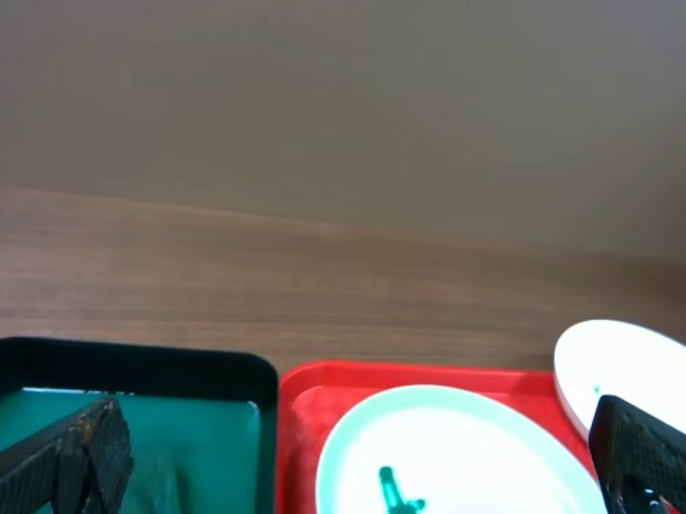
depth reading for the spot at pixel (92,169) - 55.1cm.
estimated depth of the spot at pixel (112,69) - 50.0cm.
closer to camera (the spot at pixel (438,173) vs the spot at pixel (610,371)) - The spot at pixel (610,371).
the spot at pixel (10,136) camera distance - 52.2cm.
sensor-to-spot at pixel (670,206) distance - 69.1cm.
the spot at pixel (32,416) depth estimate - 28.8cm.
